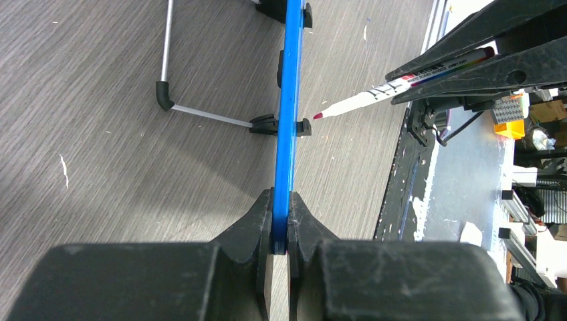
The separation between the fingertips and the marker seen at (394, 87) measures 0.118 m.
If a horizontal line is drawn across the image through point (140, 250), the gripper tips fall above it.
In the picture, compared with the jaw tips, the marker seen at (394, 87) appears higher.
